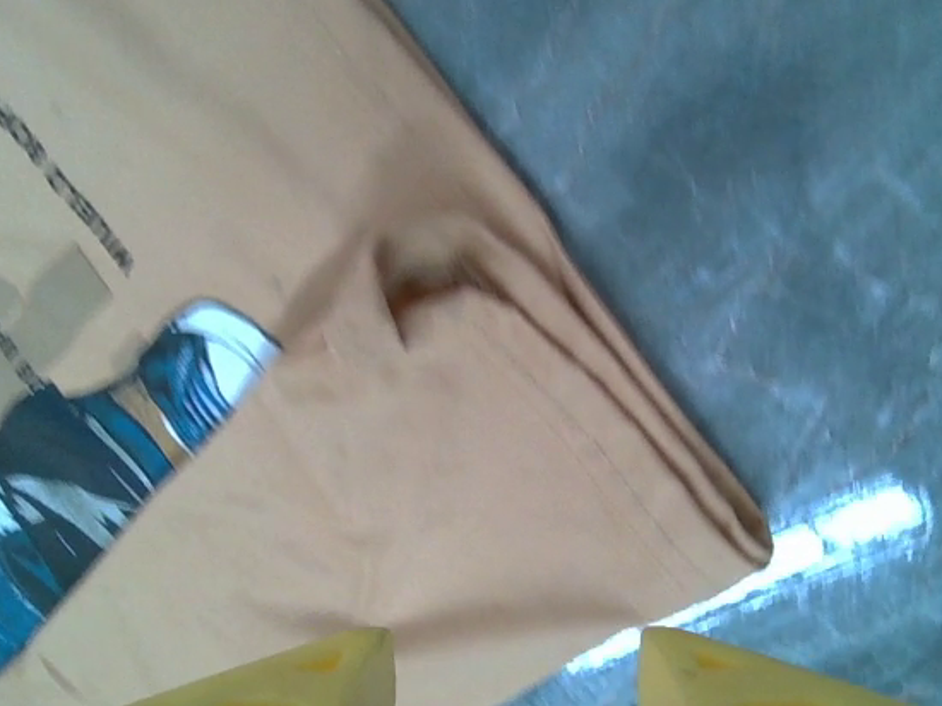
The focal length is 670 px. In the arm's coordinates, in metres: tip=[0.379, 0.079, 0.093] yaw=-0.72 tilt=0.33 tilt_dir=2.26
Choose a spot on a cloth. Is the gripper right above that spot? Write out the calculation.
Cloth: at (459, 466)
Spot straight below the gripper: (617, 435)
Gap right in the picture ≈ -0.041 m
Gap up in the picture ≈ -0.014 m
Picture right, in the arm's axes = (cos(yaw), sin(yaw)) = (cos(-0.72), sin(-0.72)) = (0.752, -0.659)
Picture up, in the arm's axes = (-sin(yaw), cos(yaw)) = (0.659, 0.752)
Move = gap right * picture right + gap up * picture up = -0.041 * (0.752, -0.659) + (-0.014) * (0.659, 0.752) = (-0.040, 0.016) m
Goal = tip + move = (0.379, 0.079) + (-0.040, 0.016) = (0.339, 0.095) m
Length of the move = sqrt((-0.040)^2 + 0.016^2) = 0.043 m
Lined up (within 0.02 m)? 0.043 >= 0.02, so no
